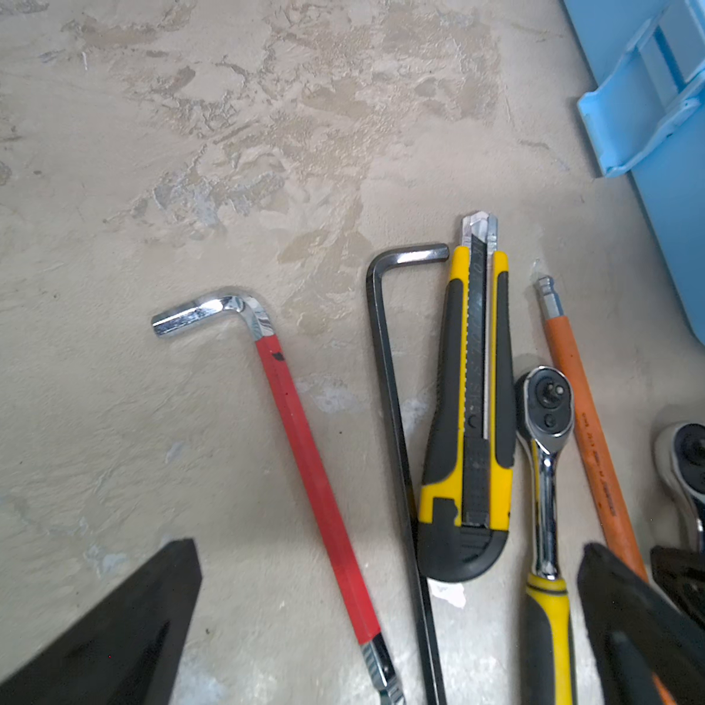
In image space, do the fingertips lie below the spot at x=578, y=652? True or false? false
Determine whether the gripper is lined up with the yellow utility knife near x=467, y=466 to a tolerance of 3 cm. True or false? false
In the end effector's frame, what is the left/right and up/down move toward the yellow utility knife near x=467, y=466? 1.4 in to the right / 1.2 in down
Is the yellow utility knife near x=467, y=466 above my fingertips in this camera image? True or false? true
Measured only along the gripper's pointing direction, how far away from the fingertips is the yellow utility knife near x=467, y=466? about 2.6 in
